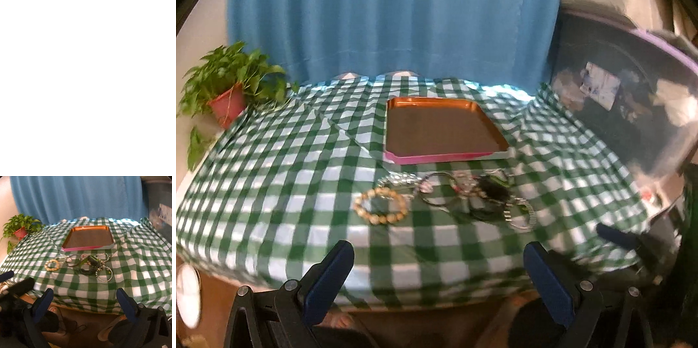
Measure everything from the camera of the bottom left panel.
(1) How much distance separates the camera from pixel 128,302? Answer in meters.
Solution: 0.076 meters, roughly.
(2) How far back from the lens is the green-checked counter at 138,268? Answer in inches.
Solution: It's 9.7 inches away.
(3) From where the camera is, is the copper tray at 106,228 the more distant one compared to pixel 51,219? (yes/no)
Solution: no
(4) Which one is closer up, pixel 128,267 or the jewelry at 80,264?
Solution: It looks like pixel 128,267 is nearer.
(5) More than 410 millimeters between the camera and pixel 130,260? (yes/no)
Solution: no
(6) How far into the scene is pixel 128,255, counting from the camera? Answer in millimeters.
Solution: It's 290 millimeters away.
